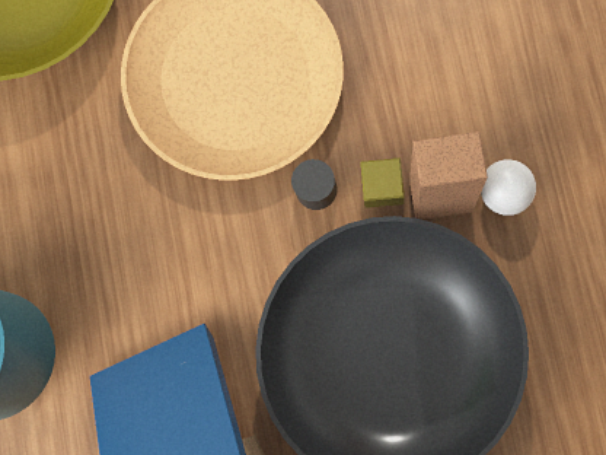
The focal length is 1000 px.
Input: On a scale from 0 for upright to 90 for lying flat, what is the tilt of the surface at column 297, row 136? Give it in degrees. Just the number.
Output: 56
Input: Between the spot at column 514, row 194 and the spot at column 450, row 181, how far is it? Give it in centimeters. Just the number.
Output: 8.7
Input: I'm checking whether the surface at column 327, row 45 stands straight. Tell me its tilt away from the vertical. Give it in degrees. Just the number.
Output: 51
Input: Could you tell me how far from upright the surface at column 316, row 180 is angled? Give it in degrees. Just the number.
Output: 90
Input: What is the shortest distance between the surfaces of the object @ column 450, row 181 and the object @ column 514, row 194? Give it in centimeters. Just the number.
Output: 0.6
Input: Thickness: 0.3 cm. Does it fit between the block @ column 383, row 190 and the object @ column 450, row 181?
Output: Yes.
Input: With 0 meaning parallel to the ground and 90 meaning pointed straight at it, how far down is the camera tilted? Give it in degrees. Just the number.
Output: 79
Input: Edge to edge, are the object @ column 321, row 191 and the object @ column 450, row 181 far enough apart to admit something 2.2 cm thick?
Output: Yes.
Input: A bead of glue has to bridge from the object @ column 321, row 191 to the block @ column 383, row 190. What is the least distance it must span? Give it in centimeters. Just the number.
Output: 1.7
